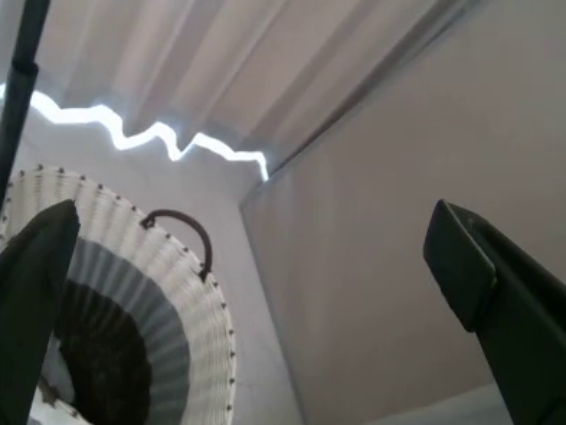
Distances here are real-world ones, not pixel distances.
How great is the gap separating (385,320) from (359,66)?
80.2 centimetres

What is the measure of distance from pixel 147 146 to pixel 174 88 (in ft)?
0.692

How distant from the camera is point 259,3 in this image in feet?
4.041

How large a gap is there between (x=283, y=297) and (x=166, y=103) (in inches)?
27.94

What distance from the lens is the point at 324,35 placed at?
137.8cm

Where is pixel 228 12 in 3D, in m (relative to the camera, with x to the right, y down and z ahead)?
(-0.148, -0.531, 1.236)

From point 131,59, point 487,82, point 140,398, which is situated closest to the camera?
point 140,398

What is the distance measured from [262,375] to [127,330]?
484 mm

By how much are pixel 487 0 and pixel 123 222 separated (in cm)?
93.5

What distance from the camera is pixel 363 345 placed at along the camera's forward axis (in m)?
1.194

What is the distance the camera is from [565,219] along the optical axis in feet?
3.092

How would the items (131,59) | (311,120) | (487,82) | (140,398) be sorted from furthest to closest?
(311,120), (131,59), (487,82), (140,398)

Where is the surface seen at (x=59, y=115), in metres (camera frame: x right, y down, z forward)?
(-0.673, -0.293, 1.329)

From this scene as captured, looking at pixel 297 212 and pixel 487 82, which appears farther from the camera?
pixel 297 212

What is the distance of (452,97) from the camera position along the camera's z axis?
1.141 m

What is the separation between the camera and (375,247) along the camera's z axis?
122.5 centimetres

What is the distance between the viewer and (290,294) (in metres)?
1.397

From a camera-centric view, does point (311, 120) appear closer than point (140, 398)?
No

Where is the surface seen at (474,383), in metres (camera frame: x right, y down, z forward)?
(0.387, 0.351, 0.996)

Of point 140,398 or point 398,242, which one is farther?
point 398,242

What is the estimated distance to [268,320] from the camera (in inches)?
55.55

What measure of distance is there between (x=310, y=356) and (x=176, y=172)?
713 mm

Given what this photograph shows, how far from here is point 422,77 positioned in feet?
3.963
